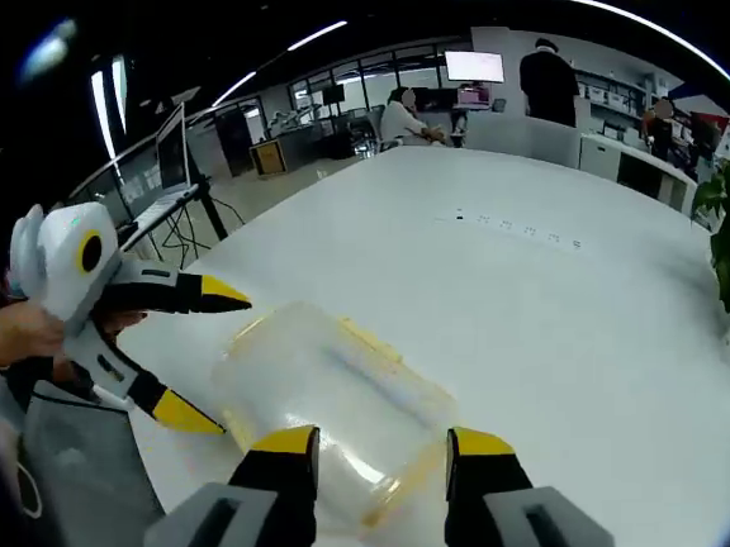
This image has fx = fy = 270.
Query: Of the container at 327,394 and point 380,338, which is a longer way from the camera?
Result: Point 380,338 is further.
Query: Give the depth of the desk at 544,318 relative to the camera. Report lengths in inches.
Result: Looks like 9 in.
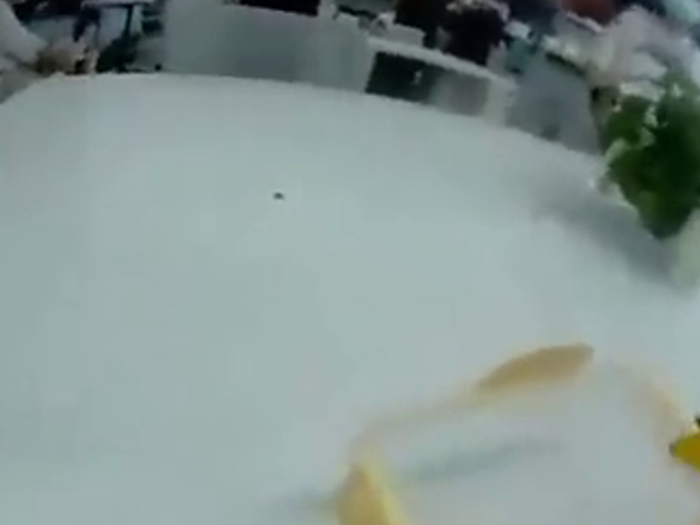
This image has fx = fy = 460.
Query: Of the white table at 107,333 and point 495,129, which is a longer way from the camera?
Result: Point 495,129 is further.
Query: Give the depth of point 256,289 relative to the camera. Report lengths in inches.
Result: Looks like 13 in.
